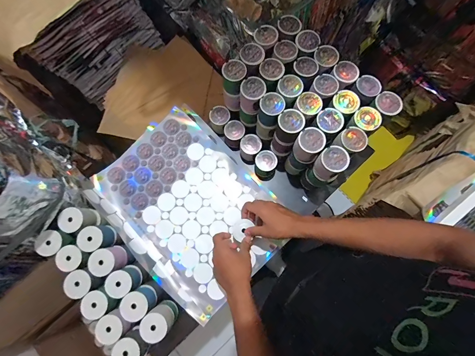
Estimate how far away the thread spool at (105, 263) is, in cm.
56.0
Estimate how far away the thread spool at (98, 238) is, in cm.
57.4
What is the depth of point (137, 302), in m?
0.51
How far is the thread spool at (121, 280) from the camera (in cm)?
55.3
